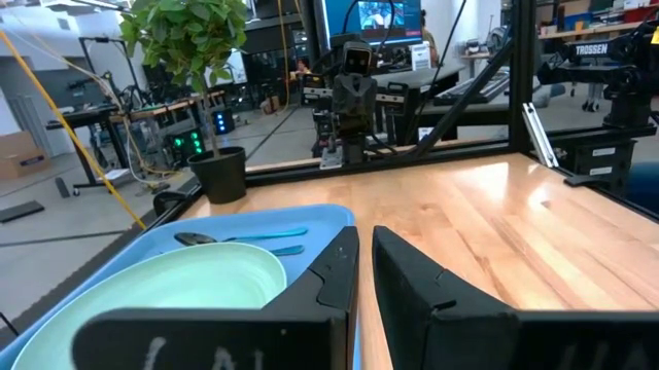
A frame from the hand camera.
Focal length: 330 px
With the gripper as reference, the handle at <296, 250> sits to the left.
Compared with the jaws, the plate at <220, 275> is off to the left.
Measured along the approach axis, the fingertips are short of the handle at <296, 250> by 317 mm.
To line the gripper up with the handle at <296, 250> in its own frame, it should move 63 mm left and 188 mm down.
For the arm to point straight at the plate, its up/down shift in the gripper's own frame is 195 mm down.
